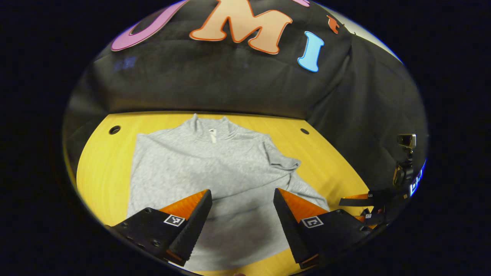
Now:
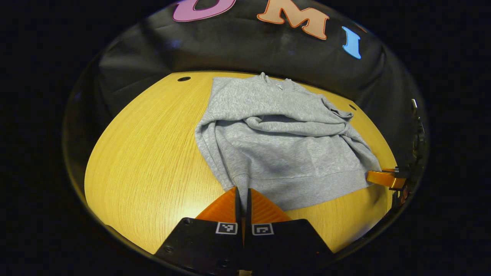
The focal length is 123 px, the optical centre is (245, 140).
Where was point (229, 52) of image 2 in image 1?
[158, 89]
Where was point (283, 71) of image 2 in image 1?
[221, 106]
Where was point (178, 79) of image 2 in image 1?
[110, 130]
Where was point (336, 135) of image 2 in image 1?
hidden
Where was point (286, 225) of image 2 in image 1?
on the gripper
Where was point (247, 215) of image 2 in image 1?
on the gripper
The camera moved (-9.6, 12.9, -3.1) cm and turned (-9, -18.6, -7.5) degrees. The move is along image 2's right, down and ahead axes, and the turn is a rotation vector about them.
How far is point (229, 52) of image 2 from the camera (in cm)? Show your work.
Same point in image 1: (158, 89)
Lens distortion: too large to triangulate
Depth ~ 37.8 cm
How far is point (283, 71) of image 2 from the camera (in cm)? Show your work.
Same point in image 1: (221, 106)
Lens distortion: too large to triangulate
Depth ~ 45.2 cm
